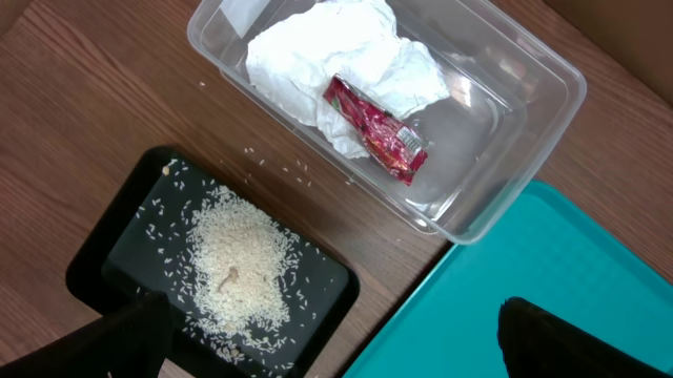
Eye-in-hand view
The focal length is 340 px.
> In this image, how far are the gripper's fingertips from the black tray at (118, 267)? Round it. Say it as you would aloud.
Forty centimetres
